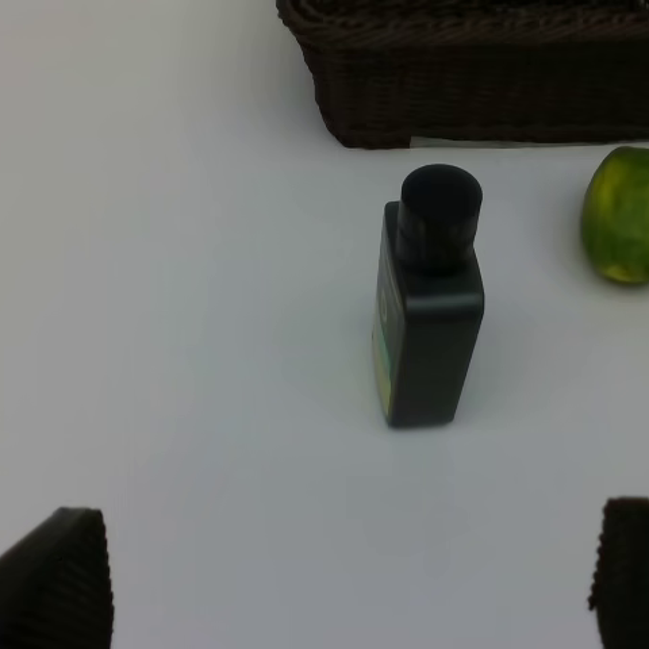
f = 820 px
Operator: Looking at this photo, which side of the dark green pump bottle @ x=429, y=303 holds the green round fruit @ x=640, y=214, right or left?
A) right
B) left
Robot: A)
Operator: Would a person facing the camera see the dark green pump bottle @ x=429, y=303 to the right of the green round fruit @ x=640, y=214?
A) yes
B) no
Robot: A)
Operator: If I add a logo on one half, which half keeps it off the part of the dark brown basket @ x=513, y=68, right or left?
A) left
B) right
Robot: A)
Operator: Is the dark brown basket @ x=513, y=68 more or less of a hazard to an arm working on the right side of the view than to one on the left?
A) more
B) less
Robot: A)
